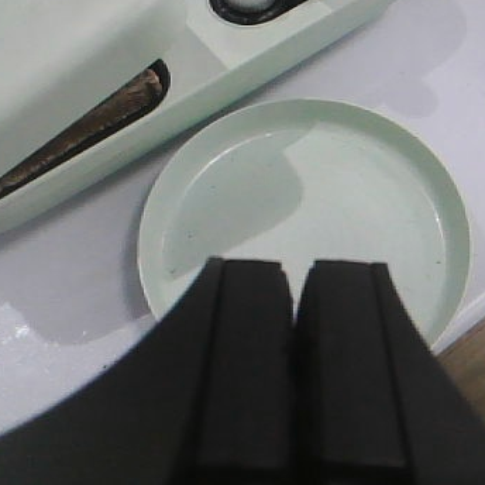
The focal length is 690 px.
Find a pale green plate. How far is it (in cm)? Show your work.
Position in the image: (292, 183)
Edge pixels: (148, 199), (469, 232)
Size in the image = √((469 − 148)² + (232 − 199)²) = 323 px
True size ≈ 18.3 cm
Distance from the camera = focal length × true size / size in the image = 690 × 18.3 / 323 = 39.1 cm
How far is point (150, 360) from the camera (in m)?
0.08
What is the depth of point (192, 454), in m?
0.07
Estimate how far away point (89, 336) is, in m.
0.37
